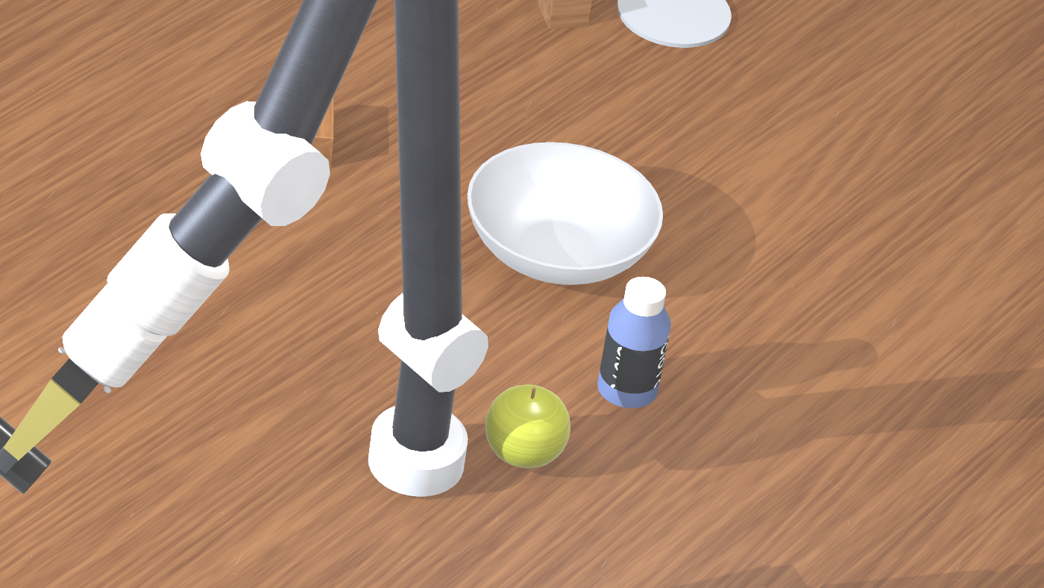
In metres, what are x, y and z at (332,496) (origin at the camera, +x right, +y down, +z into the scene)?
(-0.137, 0.146, 2.525)

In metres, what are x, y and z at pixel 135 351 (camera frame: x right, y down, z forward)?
(-0.237, 0.035, 2.146)

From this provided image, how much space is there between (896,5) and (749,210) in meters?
0.33

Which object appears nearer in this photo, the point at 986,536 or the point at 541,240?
the point at 986,536

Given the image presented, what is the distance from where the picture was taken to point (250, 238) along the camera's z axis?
2.73 meters

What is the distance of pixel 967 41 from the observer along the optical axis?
9.966 ft

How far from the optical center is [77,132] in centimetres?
280.0

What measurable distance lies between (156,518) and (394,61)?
0.58 meters

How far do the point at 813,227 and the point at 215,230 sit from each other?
32.51 inches

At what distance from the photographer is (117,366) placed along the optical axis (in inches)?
84.68

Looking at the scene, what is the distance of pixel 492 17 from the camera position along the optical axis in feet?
9.78

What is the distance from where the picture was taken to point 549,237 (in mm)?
2766

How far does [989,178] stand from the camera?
2.90 metres

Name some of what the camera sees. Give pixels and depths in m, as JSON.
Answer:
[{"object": "bottle", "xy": [635, 345], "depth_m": 2.592}]

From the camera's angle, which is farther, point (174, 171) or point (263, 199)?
point (174, 171)

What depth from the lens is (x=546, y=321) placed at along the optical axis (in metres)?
2.70

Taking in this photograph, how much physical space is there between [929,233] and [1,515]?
32.02 inches

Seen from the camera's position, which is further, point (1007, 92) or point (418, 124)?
point (1007, 92)
